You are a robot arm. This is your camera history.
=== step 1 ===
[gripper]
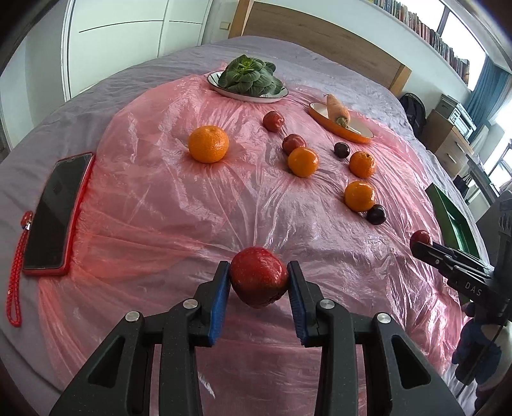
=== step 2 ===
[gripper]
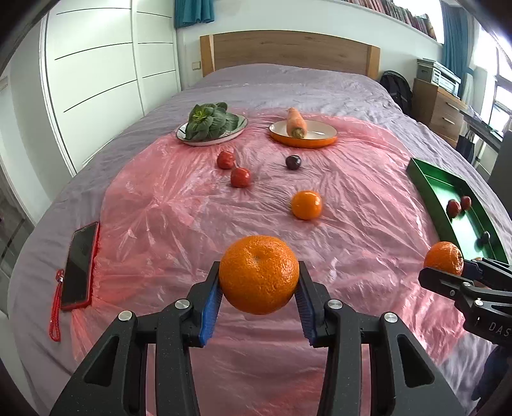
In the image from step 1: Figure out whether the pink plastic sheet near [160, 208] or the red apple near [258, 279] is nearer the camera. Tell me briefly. That's the red apple.
